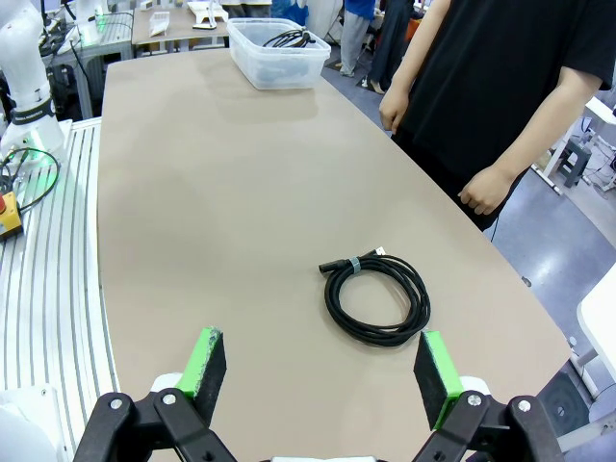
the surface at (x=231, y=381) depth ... 33.9 centimeters
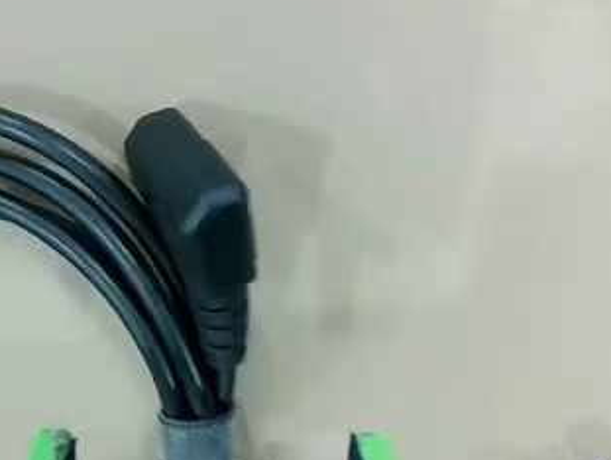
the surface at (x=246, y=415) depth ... 18.7 centimeters
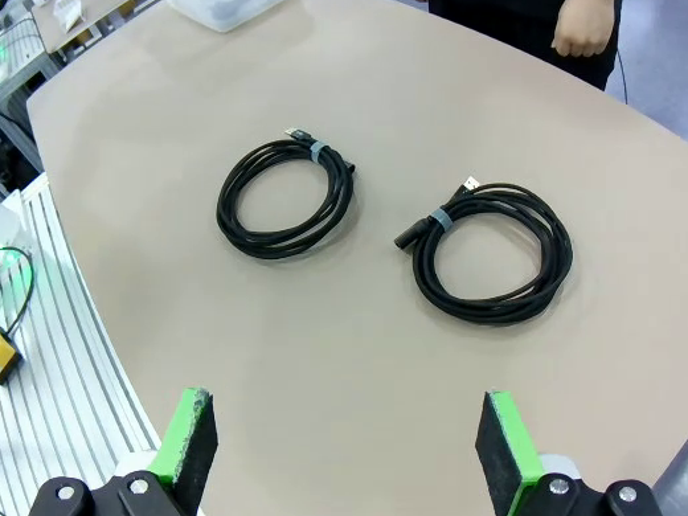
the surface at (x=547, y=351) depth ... 35.1 centimeters
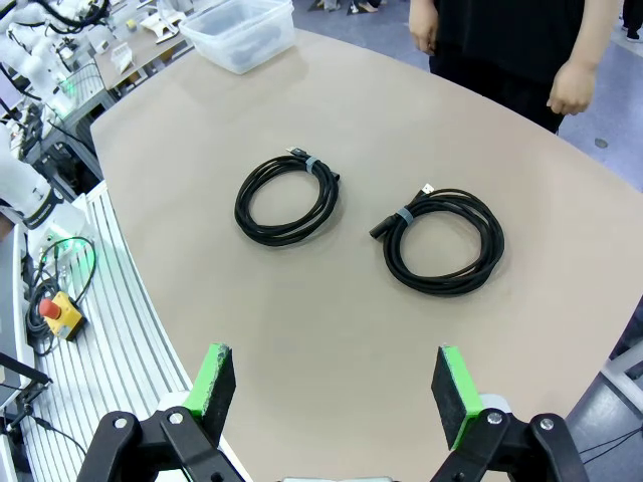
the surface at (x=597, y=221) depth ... 36.5 centimeters
